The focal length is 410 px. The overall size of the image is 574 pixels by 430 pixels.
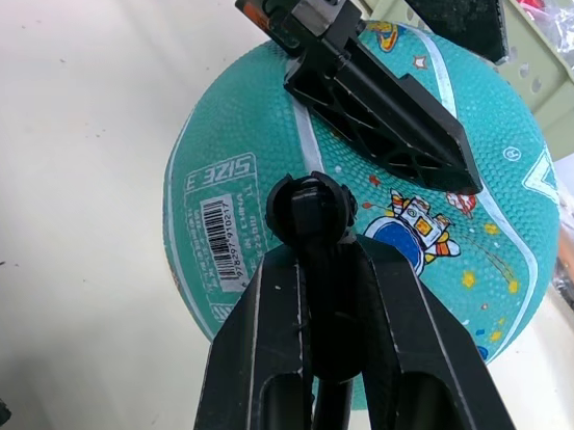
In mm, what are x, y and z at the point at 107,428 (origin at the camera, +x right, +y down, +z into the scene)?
(-85, 102, 188)

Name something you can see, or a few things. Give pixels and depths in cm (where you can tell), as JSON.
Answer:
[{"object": "ball", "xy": [368, 187], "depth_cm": 12.1}, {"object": "needle", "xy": [311, 210]}]

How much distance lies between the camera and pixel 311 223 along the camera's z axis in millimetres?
87

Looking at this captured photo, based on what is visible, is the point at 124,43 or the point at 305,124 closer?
the point at 305,124

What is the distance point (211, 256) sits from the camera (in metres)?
0.12

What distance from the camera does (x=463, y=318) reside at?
0.12 meters

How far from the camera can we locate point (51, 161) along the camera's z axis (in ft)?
0.73

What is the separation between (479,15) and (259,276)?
14.8 cm

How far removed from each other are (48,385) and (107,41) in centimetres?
21.9

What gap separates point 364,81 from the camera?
0.372 feet

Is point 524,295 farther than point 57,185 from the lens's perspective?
No

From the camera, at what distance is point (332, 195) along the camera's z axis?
9.1 cm

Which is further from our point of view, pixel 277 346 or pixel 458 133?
pixel 458 133

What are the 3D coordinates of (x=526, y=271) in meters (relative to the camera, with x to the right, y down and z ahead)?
(0.074, 0.018, 0.124)

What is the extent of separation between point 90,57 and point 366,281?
0.857 feet

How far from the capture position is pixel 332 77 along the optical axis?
0.374ft

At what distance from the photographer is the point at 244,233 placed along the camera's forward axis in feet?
0.39

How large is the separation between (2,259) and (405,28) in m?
0.21
